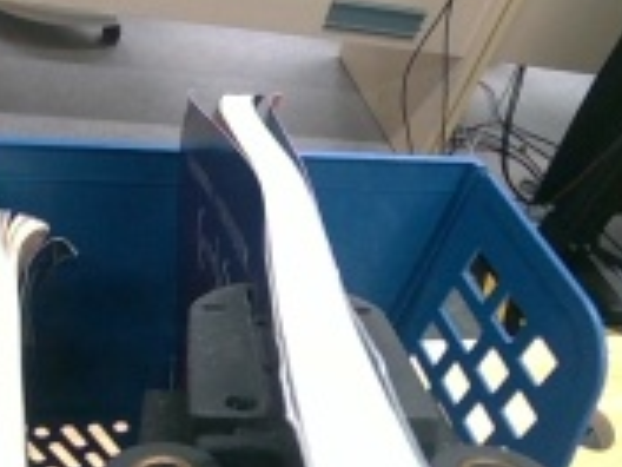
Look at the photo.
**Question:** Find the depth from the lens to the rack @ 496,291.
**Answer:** Looks like 0.26 m.

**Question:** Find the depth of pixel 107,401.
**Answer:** Looks like 0.29 m.

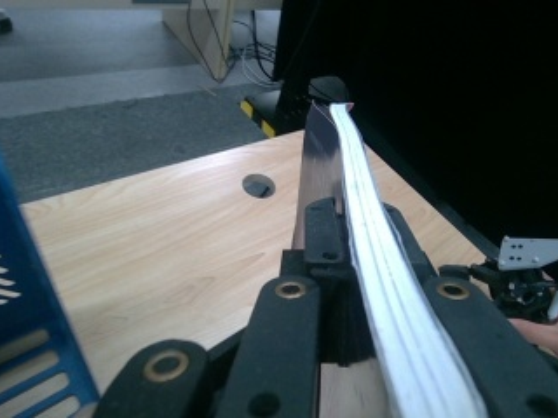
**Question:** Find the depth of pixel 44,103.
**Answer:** Looks like 1.45 m.

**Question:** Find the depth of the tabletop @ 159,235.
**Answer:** Looks like 0.47 m.

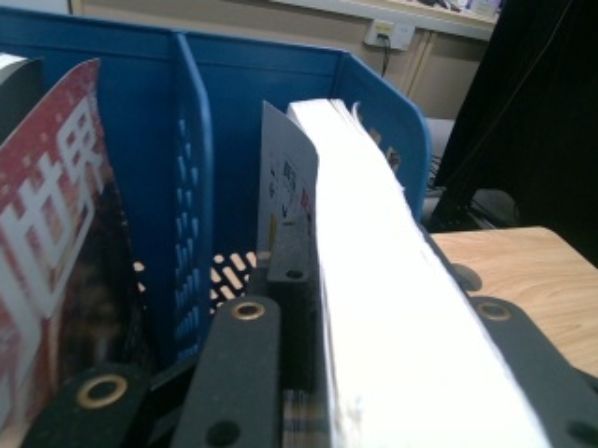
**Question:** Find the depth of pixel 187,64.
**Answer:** Looks like 0.14 m.

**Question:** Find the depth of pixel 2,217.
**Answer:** Looks like 0.10 m.

